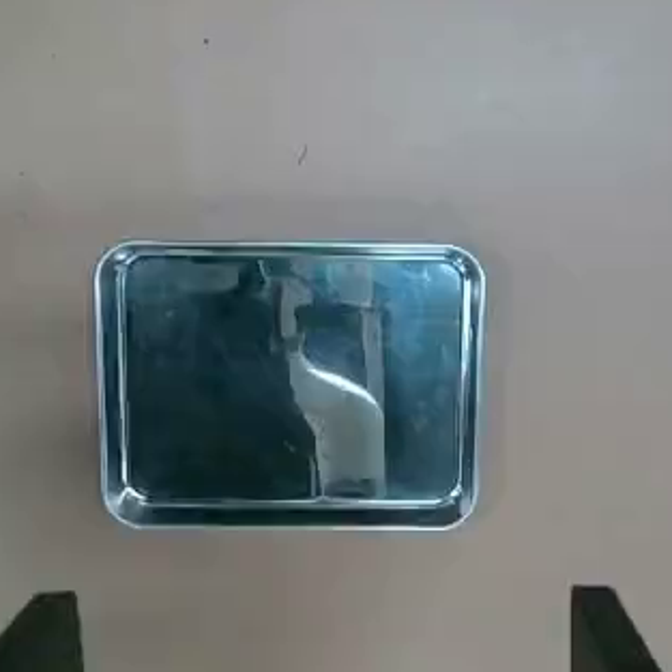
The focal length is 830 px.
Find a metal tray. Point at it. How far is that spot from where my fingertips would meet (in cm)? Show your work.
Where the fingertips would meet: at (333, 593), depth: about 15.6 cm
Metal tray: at (293, 385), depth: about 58.7 cm
Forward = object depth - fingertip depth = 58.7 - 15.6 = 43.1 cm
Right of the fingertips: about -5.2 cm
Down from the fingertips: about 0.4 cm
Straight-line distance = sqrt(forward^2 + right^2 + down^2) = sqrt(43.1^2 + (-5.2)^2 + 0.4^2) = 43.4 cm
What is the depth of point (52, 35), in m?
0.553
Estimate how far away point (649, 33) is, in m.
0.560
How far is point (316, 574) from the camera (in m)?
0.614
